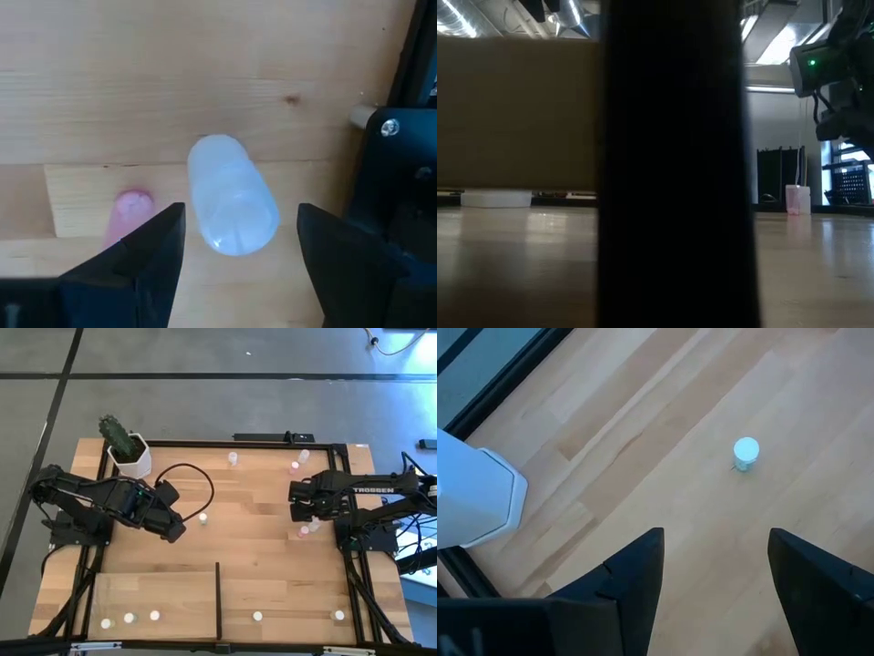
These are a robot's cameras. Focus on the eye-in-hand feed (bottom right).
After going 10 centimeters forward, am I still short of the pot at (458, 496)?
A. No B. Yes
B
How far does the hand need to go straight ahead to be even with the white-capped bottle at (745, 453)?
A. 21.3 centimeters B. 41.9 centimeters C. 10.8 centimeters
A
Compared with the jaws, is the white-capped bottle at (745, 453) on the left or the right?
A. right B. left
A
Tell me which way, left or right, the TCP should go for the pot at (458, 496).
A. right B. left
B
